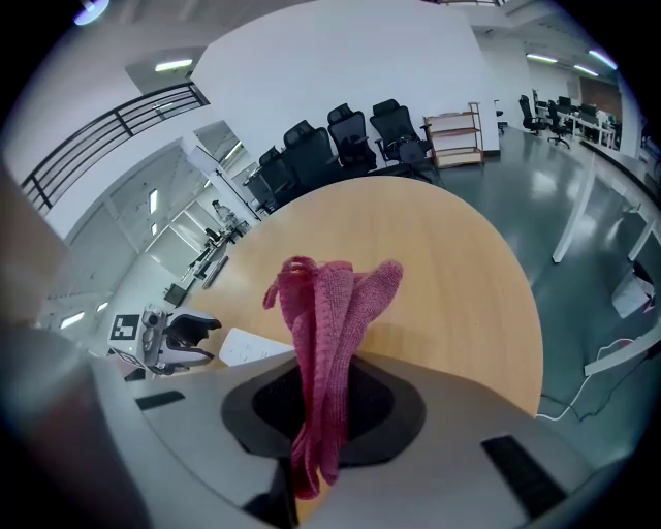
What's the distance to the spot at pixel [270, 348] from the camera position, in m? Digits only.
0.193
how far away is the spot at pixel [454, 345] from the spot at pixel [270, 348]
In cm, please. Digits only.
21.2
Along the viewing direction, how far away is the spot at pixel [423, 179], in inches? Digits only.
60.9
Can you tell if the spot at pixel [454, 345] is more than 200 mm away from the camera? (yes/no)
No
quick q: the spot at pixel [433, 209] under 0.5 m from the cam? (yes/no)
Yes
